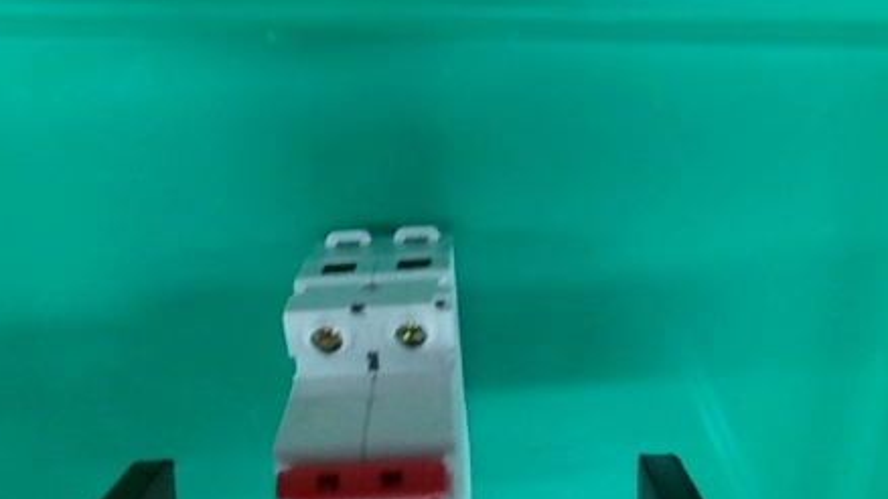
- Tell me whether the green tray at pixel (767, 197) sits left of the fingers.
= No.
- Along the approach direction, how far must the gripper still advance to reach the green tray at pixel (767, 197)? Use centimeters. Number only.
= 4
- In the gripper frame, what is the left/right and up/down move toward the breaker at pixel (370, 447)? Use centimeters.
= 1 left, 1 up
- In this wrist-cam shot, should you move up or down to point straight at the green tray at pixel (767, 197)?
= up
